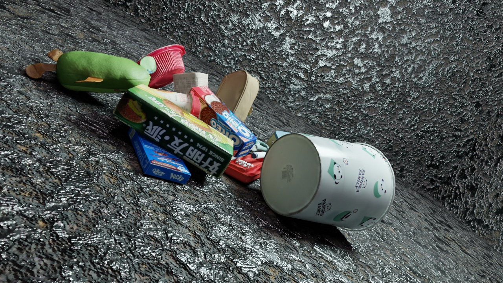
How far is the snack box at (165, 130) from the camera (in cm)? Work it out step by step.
Endpoints: (122, 96), (227, 165)
Real span ~ 26.0 cm
Apparent span = sqrt((227 - 122)**2 + (165 - 96)**2) = 126 px
Focal length ~ 360 px
Depth = focal length * real span / apparent span = 360 * 26.0 / 126 = 74.3 cm
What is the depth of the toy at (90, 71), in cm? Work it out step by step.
Endpoints: (25, 67), (150, 76)
Real span ~ 27.4 cm
Apparent span = sqrt((150 - 25)**2 + (76 - 67)**2) = 125 px
Depth = focal length * real span / apparent span = 360 * 27.4 / 125 = 78.9 cm
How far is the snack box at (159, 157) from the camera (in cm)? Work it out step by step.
Endpoints: (128, 134), (190, 174)
Real span ~ 14.4 cm
Apparent span = sqrt((190 - 128)**2 + (174 - 134)**2) = 74 px
Depth = focal length * real span / apparent span = 360 * 14.4 / 74 = 70.1 cm
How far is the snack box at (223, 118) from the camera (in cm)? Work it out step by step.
Endpoints: (192, 87), (248, 153)
Real span ~ 21.6 cm
Apparent span = sqrt((248 - 192)**2 + (153 - 87)**2) = 87 px
Depth = focal length * real span / apparent span = 360 * 21.6 / 87 = 89.4 cm
